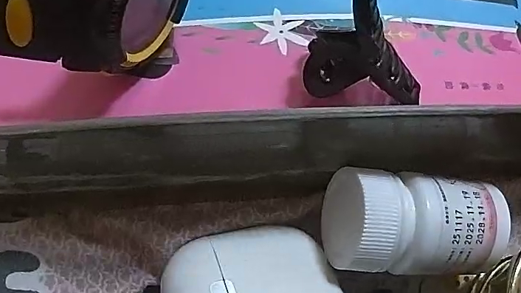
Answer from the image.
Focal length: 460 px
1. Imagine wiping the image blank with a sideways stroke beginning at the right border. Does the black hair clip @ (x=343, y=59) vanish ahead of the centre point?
yes
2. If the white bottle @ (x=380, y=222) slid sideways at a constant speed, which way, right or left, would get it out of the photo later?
left
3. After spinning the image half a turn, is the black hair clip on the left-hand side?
yes
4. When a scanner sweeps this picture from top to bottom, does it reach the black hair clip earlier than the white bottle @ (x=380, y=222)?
yes
